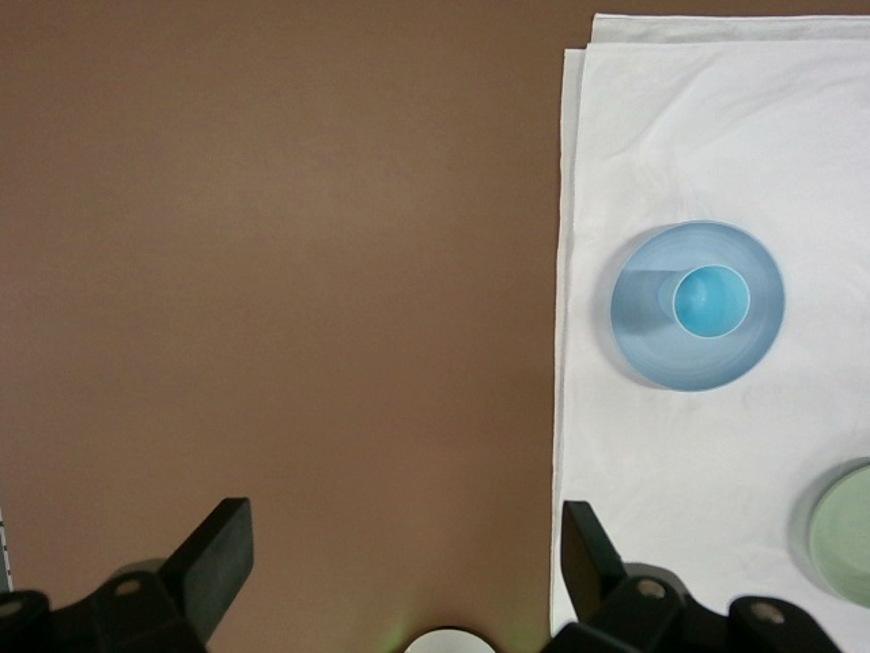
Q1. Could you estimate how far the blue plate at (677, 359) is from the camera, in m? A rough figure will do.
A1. 0.63

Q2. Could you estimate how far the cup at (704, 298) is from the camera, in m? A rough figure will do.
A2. 0.59

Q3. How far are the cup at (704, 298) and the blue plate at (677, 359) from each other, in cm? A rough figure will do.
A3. 8

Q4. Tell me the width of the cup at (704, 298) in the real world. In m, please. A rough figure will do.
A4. 0.10

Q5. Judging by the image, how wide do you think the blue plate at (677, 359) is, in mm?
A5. 200

